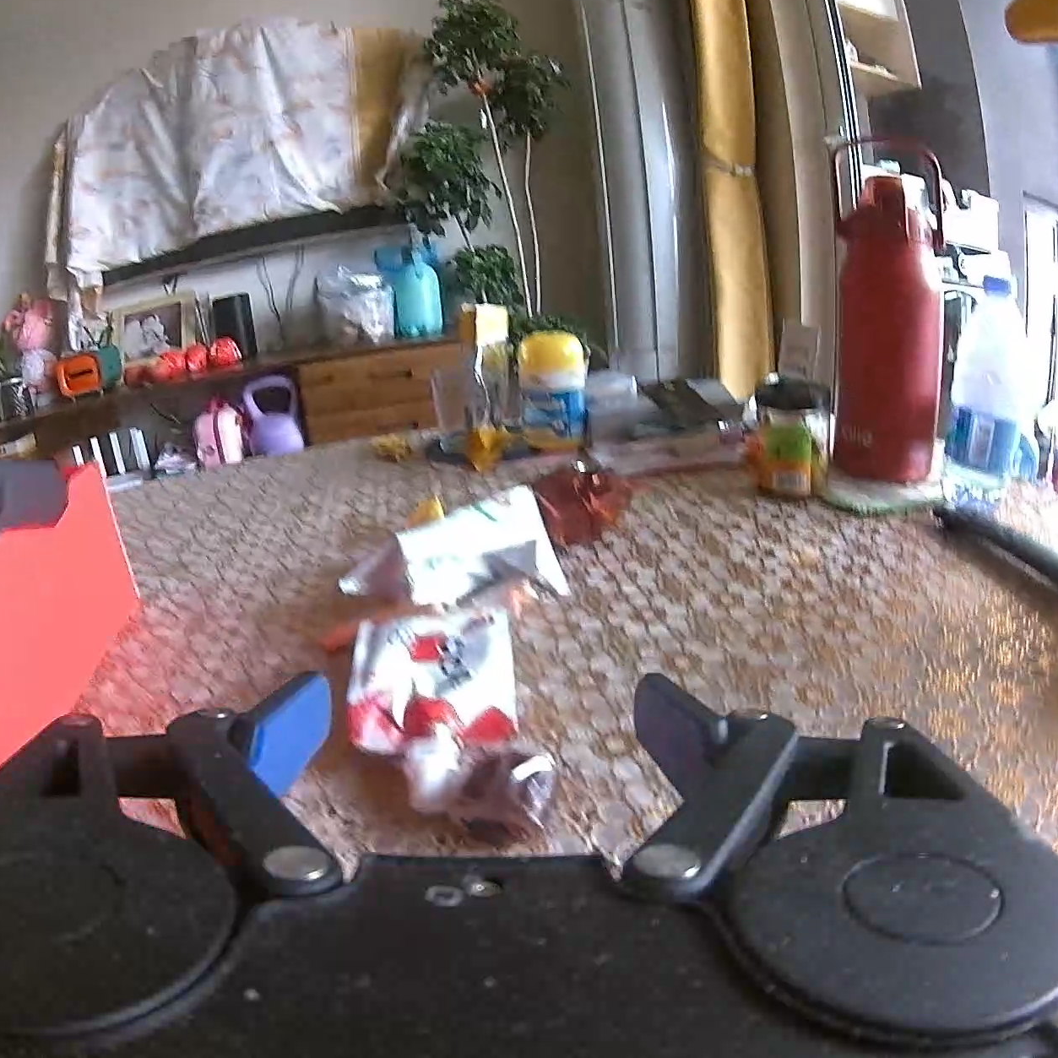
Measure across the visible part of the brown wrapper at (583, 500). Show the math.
Actual size ~ 5.0 cm
Opposite edges: (567, 466), (601, 537)
Size in the image = sqrt((601 - 567)**2 + (537 - 466)**2) = 79 px
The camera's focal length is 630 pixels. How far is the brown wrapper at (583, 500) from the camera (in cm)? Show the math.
Distance from the camera = focal length * actual size / size in the image = 630 * 5.0 / 79 = 39.9 cm
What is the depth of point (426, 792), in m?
0.215
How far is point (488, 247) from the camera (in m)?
1.722
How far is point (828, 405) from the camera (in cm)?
42.6
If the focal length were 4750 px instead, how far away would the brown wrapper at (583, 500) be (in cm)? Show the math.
Distance from the camera = focal length * actual size / size in the image = 4750 * 5.0 / 79 = 300.6 cm
